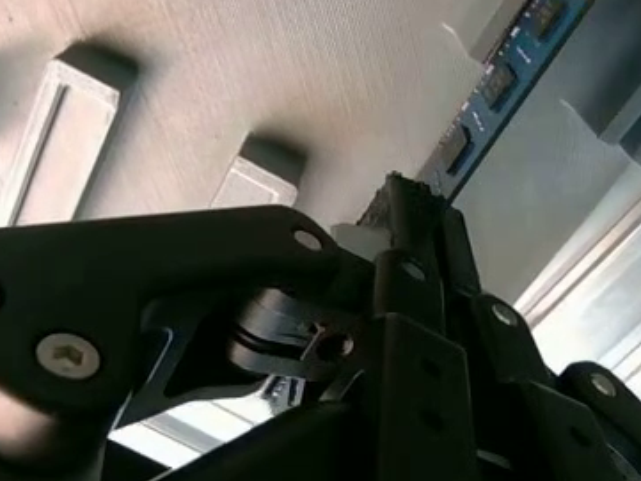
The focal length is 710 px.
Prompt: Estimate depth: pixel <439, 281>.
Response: ~12.7 cm

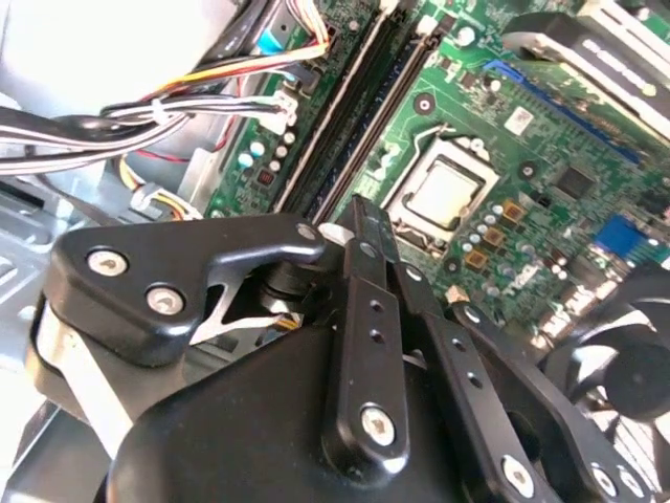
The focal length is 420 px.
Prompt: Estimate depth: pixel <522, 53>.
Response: ~18.4 cm

